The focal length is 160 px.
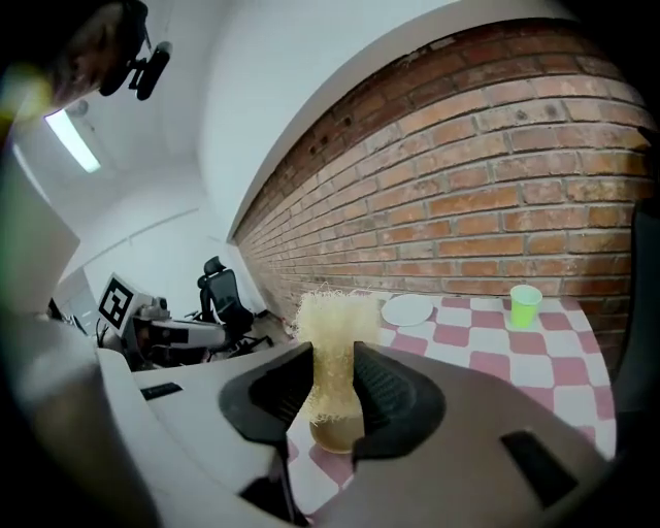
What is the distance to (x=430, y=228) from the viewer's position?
403 mm

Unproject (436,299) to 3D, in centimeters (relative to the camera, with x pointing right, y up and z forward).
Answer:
(33.1, -10.4, 44.4)

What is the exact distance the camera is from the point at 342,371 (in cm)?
10.4

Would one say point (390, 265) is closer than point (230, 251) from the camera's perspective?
Yes

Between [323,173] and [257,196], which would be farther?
[257,196]

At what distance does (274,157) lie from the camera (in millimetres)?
587

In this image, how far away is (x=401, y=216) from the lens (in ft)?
1.474

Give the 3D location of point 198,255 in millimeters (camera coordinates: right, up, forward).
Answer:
(-2167, 192, 2058)

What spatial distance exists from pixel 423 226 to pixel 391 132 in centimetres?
29.1

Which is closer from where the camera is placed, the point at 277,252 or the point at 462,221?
the point at 462,221

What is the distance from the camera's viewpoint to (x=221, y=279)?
155.0 centimetres

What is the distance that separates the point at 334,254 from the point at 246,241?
149.1cm

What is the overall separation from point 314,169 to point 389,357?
0.716 m

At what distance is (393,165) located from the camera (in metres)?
0.398

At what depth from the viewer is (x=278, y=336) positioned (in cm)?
184.9

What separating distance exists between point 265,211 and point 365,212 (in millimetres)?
865

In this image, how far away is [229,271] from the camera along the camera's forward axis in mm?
1560
